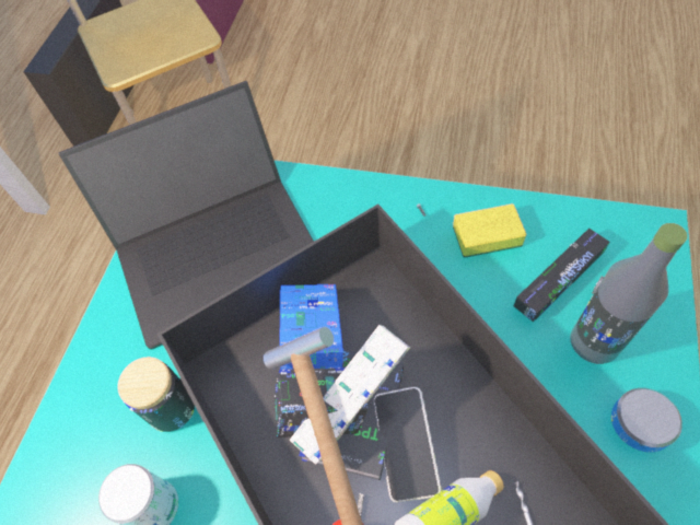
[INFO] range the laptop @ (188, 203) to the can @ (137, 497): 0.53m
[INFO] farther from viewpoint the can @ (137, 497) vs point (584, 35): point (584, 35)
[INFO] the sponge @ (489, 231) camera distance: 1.01m
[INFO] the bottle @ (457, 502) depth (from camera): 0.75m
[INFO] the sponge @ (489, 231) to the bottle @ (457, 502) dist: 0.45m
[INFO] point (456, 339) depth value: 0.95m
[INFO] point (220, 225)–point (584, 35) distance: 2.19m
